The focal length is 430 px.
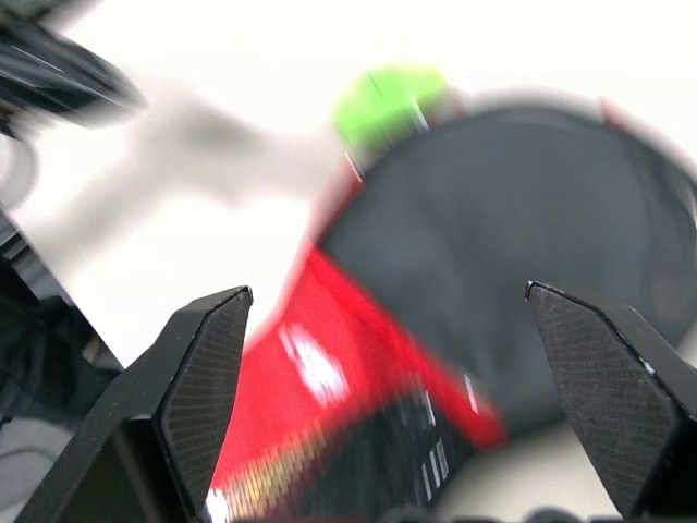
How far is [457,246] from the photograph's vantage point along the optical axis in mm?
201

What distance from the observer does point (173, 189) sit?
302 mm

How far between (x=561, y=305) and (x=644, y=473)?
1.38 inches

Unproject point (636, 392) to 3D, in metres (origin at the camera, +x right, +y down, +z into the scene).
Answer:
(0.046, 0.021, 0.067)

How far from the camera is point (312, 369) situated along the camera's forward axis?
19.9 centimetres

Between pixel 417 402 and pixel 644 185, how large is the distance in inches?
5.41

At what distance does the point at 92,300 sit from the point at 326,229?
0.548 feet

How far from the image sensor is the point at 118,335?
0.258 m

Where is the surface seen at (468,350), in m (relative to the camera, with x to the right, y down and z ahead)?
(0.053, 0.038, 0.180)

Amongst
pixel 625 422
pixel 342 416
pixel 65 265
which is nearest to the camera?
pixel 625 422

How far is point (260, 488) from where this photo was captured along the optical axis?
18.1cm

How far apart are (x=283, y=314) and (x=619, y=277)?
151mm

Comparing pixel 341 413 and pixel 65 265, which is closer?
pixel 341 413

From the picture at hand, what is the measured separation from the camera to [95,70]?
189 mm

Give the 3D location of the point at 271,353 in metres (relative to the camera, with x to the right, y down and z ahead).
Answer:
(-0.034, 0.044, 0.206)

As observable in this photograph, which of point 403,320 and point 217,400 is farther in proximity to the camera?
point 403,320

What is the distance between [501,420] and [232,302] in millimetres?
128

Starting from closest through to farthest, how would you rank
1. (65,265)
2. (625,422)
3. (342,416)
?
(625,422) → (342,416) → (65,265)

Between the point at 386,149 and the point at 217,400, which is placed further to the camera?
the point at 386,149

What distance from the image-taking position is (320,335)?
205 mm

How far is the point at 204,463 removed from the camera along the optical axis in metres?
0.072

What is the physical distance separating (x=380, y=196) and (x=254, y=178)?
99 mm

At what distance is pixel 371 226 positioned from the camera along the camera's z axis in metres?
0.218
